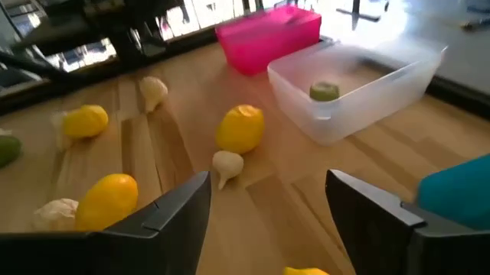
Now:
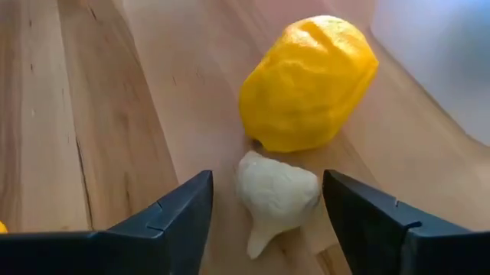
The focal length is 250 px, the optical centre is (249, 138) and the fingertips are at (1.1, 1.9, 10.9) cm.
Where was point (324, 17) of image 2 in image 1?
[242, 105]
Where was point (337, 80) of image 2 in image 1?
[244, 124]
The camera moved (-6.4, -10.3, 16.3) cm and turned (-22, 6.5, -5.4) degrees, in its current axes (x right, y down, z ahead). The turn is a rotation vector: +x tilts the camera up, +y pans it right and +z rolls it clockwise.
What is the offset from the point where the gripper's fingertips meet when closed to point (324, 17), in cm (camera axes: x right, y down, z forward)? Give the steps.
Match in image 1: (242, 105)
Lens distortion: small
Without the rotation = (242, 105) rotated by (22, -6.5, 5.4) degrees = (219, -7)
Disparity in x = 219 - 324 = -105 px
Pixels from centre = 219 - 249 = -30 px
Depth = (focal length · move right - pixels from centre · move ahead) / disparity = (250 · (-6.4) - (-30) · 16.3) / (-105) = (-1600 - (-489)) / (-105) = -1111 / (-105) = 10.6 cm
Right of the camera = (x - centre x) · depth / focal length = (324 - 249) · 10.6 / 250 = 3.2 cm
Down from the camera = (y - centre y) · depth / focal length = (17 - 138) · 10.6 / 250 = -5.1 cm
From the fingertips = (right, down, depth) - fingertips = (3.2, -5.1, 10.6) - (1.1, 1.9, 10.9) = (2.1, -7.0, -0.3) cm
Between the fingers? no
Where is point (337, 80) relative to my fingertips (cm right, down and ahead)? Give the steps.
Match in image 1: (244, 124)
Lens distortion: small
Without the rotation = (244, 124) rotated by (22, -6.5, 5.4) degrees = (220, 18)
Disparity in x = 220 - 337 = -117 px
Pixels from centre = 220 - 249 = -29 px
Depth = (focal length · move right - pixels from centre · move ahead) / disparity = (250 · (-6.4) - (-29) · 16.3) / (-117) = (-1600 - (-472.7)) / (-117) = -1127.3 / (-117) = 9.6 cm
Right of the camera = (x - centre x) · depth / focal length = (337 - 249) · 9.6 / 250 = 3.4 cm
Down from the camera = (y - centre y) · depth / focal length = (80 - 138) · 9.6 / 250 = -2.2 cm
From the fingertips = (right, down, depth) - fingertips = (3.4, -2.2, 9.6) - (1.1, 1.9, 10.9) = (2.3, -4.1, -1.3) cm
Between the fingers? no
